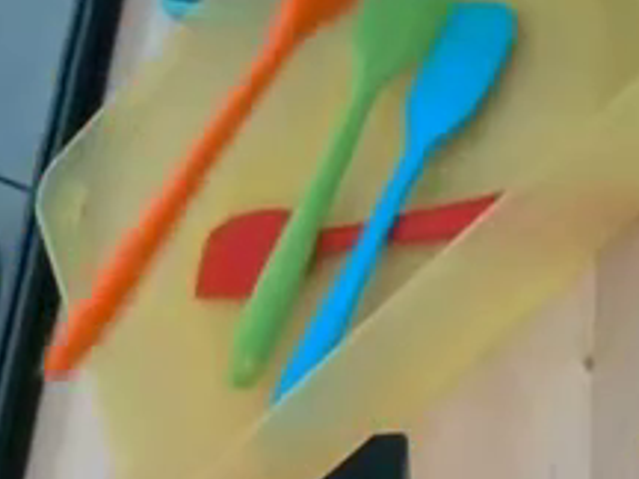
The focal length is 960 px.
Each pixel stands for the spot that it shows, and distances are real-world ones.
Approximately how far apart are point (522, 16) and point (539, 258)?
0.12 metres

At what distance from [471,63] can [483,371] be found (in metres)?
0.12

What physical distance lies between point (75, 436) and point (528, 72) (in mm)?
270

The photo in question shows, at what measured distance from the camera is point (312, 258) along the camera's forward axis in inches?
15.90

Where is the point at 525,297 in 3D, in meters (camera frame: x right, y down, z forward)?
(0.071, 0.020, 0.325)

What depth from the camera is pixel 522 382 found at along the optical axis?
32.6cm

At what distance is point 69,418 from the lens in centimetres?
47.5

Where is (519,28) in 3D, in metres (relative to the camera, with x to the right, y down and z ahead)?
(0.081, -0.085, 0.385)

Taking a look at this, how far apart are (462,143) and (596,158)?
101 mm

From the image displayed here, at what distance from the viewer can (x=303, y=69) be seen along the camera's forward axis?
43.8 cm

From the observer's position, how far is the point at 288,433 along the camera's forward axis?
314 millimetres

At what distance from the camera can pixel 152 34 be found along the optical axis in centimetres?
54.2

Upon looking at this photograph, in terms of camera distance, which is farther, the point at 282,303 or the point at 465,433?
the point at 282,303

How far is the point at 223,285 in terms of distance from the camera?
0.43 metres

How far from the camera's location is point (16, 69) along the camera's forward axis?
2379 mm

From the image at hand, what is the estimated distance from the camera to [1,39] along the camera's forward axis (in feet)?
8.11

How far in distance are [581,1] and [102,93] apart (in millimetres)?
285

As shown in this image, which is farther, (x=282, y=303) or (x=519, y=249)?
(x=282, y=303)

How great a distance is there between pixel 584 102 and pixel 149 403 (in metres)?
0.21

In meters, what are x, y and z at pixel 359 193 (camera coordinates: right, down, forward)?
(0.018, -0.019, 0.405)

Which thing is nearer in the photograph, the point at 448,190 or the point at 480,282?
the point at 480,282
